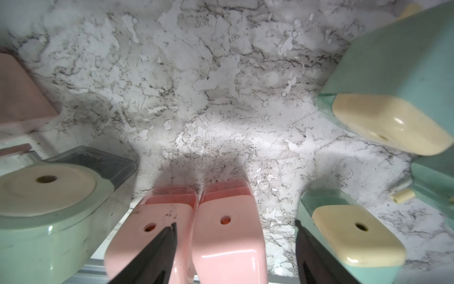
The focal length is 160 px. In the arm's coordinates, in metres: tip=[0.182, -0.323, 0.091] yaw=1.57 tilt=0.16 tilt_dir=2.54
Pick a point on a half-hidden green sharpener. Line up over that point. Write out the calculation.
Half-hidden green sharpener: at (65, 198)
Going straight down, the gripper lands at: (225, 168)
Error right in the image ≈ -0.099 m
Error up in the image ≈ 0.021 m (as if seen from straight overhead; perspective puts the point's pixel below the landing spot)
Image right, in the arm's axes = (cos(yaw), sin(yaw)) = (cos(1.57), sin(1.57)) = (0.001, 1.000)
Image up, in the arm's axes = (-sin(yaw), cos(yaw)) = (-1.000, 0.001)
Move = error right × image right + error up × image up = -0.099 × (0.001, 1.000) + 0.021 × (-1.000, 0.001) = (-0.021, -0.099) m
Target = tip + move = (0.182, -0.323) + (-0.021, -0.099) = (0.161, -0.422) m
Length of the move = √((-0.021)² + (-0.099)²) = 0.101 m
Lined up before the move (within 0.02 m)? 0.101 ≥ 0.02, so no
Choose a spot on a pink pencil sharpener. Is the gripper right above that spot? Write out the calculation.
Pink pencil sharpener: at (229, 255)
Going straight down, the gripper lands at: (225, 168)
Error right in the image ≈ -0.002 m
Error up in the image ≈ -0.020 m
Image right, in the arm's axes = (cos(yaw), sin(yaw)) = (cos(1.57), sin(1.57)) = (0.001, 1.000)
Image up, in the arm's axes = (-sin(yaw), cos(yaw)) = (-1.000, 0.001)
Move = error right × image right + error up × image up = -0.002 × (0.001, 1.000) + (-0.020) × (-1.000, 0.001) = (0.020, -0.002) m
Target = tip + move = (0.182, -0.323) + (0.020, -0.002) = (0.202, -0.325) m
Length of the move = √(0.020² + (-0.002)²) = 0.02010 m
Lined up (within 0.02 m)? 0.02010 ≥ 0.02, so no
